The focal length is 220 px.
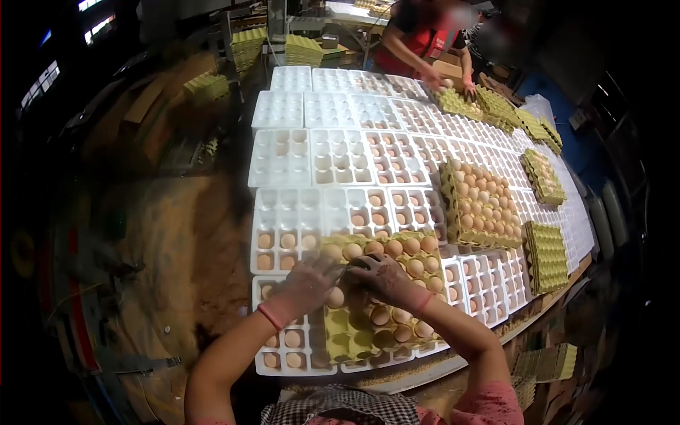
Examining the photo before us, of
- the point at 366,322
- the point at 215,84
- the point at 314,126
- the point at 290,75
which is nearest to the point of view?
the point at 366,322

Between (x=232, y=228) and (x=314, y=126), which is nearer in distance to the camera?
(x=314, y=126)

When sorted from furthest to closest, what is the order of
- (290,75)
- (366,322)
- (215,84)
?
(215,84), (290,75), (366,322)

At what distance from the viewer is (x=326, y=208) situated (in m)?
0.587

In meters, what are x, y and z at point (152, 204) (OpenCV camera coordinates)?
(-1.582, -0.040, 1.452)

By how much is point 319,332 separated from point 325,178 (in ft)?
1.379

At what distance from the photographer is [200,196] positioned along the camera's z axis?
1.526 m

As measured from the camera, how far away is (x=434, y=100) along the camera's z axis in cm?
91.6

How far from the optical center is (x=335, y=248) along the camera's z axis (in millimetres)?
470

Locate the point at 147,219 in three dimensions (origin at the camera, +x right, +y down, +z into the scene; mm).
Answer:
(-1559, 89, 1360)

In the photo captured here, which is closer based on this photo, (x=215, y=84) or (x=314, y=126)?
(x=314, y=126)

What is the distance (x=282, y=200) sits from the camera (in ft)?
1.936

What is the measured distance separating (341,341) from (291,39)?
4.699 ft

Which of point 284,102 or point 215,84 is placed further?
point 215,84

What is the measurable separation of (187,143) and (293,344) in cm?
183.2

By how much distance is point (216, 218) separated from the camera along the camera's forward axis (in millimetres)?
1460

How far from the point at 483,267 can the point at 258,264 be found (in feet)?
2.200

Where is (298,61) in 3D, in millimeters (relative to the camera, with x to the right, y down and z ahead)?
(-183, -859, 1040)

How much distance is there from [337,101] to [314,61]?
49.3 centimetres

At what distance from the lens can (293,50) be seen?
0.951 m

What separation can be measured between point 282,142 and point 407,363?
2.785 feet

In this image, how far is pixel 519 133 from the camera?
0.987 metres

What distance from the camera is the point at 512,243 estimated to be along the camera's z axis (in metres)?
0.511
